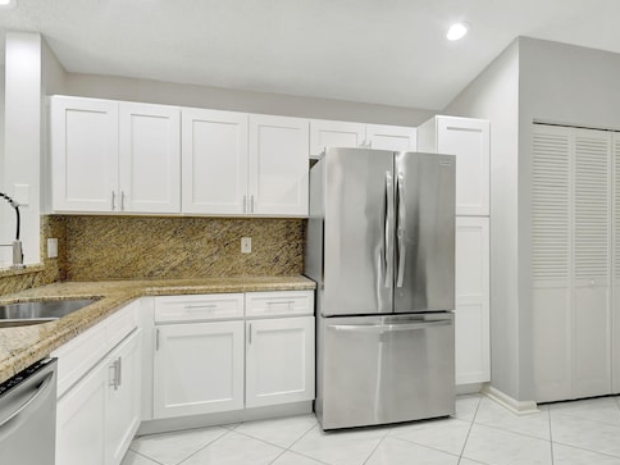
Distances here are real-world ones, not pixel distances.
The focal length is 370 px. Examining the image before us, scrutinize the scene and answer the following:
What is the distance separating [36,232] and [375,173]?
2.24 metres

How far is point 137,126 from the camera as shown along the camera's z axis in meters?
2.63

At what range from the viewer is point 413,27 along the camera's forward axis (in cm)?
253

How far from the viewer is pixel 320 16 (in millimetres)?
2421

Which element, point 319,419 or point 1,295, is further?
point 319,419

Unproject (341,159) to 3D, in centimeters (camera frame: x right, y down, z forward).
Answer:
(21, -47, 235)

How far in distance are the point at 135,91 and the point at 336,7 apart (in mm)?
1679

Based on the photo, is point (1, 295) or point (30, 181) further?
point (30, 181)

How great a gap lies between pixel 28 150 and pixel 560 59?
3.75 m

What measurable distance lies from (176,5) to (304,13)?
794 millimetres

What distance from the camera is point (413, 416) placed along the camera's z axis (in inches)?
94.9

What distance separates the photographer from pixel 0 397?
0.93 m

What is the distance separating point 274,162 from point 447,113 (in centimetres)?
179

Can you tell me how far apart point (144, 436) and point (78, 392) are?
3.77 ft

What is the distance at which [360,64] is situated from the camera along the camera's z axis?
113 inches

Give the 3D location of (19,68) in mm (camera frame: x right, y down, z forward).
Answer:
(-1836, -1040, 2415)

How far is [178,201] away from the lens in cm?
270

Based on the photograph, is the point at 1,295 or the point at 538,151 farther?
the point at 538,151

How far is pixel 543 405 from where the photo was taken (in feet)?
8.72

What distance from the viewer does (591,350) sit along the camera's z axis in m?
2.75

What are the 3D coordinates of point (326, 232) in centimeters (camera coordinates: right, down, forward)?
(11, 0, 235)
